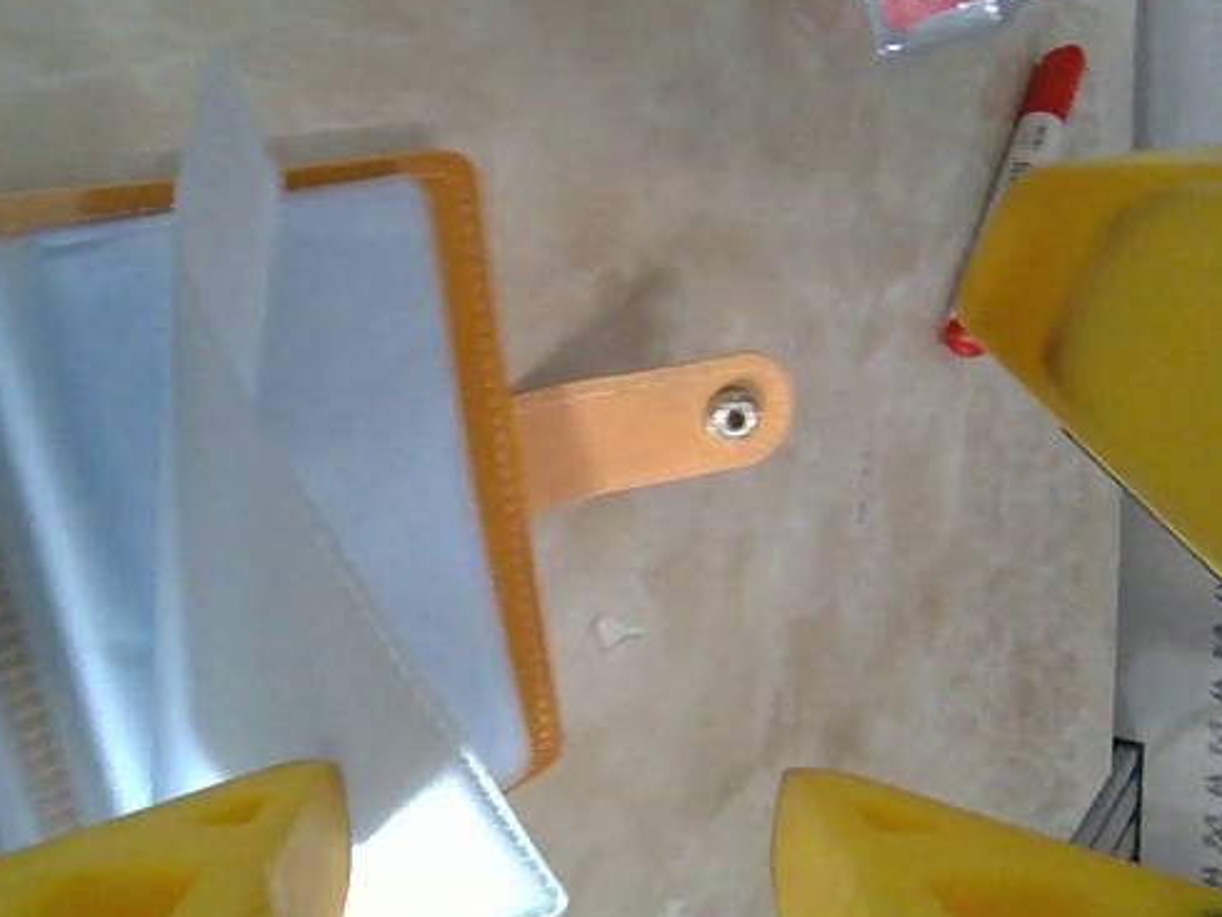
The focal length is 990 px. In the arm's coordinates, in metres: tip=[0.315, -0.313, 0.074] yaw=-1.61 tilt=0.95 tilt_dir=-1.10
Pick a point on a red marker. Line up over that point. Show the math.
Red marker: pixel (1055, 78)
Going straight down, the gripper lands at: (474, 784)
Error right in the image ≈ 0.325 m
Error up in the image ≈ 0.161 m
Image right, in the arm's axes = (cos(yaw), sin(yaw)) = (cos(-1.61), sin(-1.61)) = (-0.039, -0.999)
Image up, in the arm's axes = (-sin(yaw), cos(yaw)) = (0.999, -0.039)
Move = error right * image right + error up * image up = 0.325 * (-0.039, -0.999) + 0.161 * (0.999, -0.039) = (0.148, -0.331) m
Target = tip + move = (0.315, -0.313) + (0.148, -0.331) = (0.463, -0.644) m
Distance to move = sqrt(0.148^2 + (-0.331)^2) = 0.363 m
Lined up before moving (within 0.02 m)? 0.363 >= 0.02, so no
